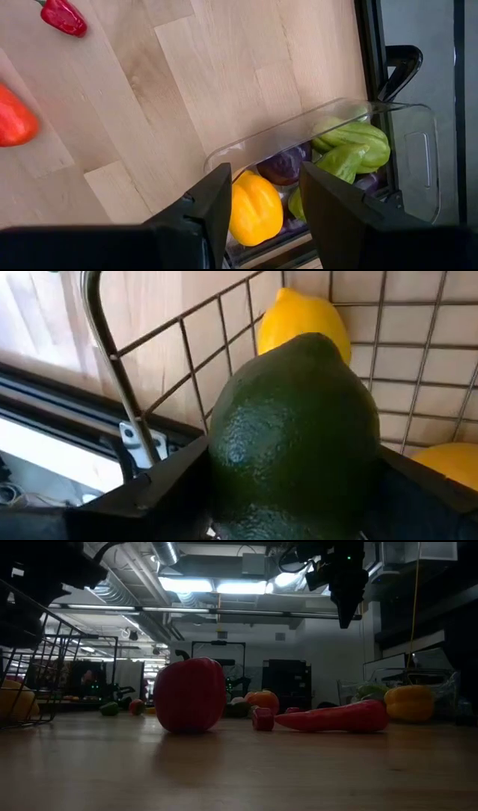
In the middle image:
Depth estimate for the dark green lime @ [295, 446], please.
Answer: 7.3 cm.
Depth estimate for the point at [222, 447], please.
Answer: 8.1 cm.
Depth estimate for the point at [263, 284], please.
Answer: 18.9 cm.
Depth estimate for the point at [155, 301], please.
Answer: 22.4 cm.
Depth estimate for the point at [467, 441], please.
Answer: 20.3 cm.
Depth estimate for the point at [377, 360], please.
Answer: 19.2 cm.
